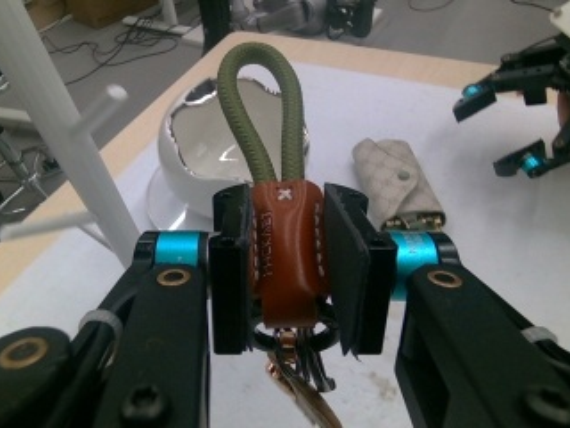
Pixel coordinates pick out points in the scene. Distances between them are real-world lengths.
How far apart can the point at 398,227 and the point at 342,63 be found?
33.0cm

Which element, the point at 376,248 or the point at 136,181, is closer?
the point at 376,248

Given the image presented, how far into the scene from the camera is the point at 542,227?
0.372 metres

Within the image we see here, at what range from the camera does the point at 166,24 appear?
2.060m

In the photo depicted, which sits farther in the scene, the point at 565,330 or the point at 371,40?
the point at 371,40

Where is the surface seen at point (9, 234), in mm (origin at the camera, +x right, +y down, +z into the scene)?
(-130, 10, 172)

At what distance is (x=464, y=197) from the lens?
1.307 feet

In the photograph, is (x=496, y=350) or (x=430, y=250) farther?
(x=430, y=250)

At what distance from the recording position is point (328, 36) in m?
1.910

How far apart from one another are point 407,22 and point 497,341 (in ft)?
7.102

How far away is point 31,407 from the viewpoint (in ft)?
0.156

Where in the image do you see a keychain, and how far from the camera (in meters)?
[285,255], 0.097 meters

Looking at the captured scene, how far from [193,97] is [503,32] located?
1.961 meters

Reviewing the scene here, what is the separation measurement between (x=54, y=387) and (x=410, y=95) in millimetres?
537

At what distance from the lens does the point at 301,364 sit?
0.326ft

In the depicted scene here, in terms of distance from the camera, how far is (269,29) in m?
1.893

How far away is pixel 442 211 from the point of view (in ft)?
1.177

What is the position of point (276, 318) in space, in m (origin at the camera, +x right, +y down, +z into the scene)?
(-0.002, 0.025, 0.094)
